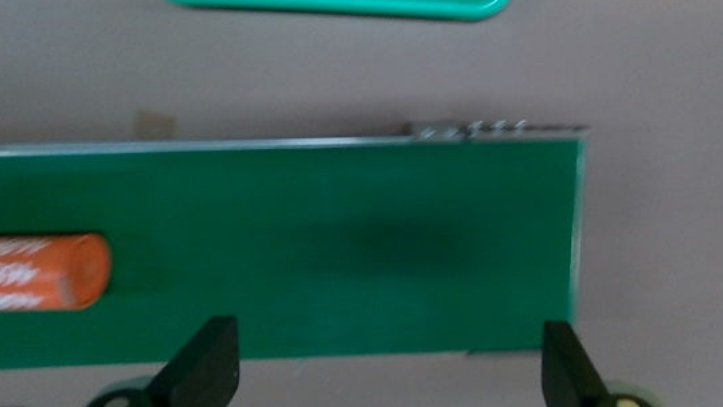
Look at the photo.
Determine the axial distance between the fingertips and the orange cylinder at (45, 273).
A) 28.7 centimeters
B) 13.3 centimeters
B
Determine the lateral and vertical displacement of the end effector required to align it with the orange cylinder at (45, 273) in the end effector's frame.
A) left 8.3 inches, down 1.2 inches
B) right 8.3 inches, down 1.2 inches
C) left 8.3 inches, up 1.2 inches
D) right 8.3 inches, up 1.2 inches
A
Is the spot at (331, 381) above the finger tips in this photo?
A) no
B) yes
A
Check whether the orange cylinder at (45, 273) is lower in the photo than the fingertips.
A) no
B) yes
A
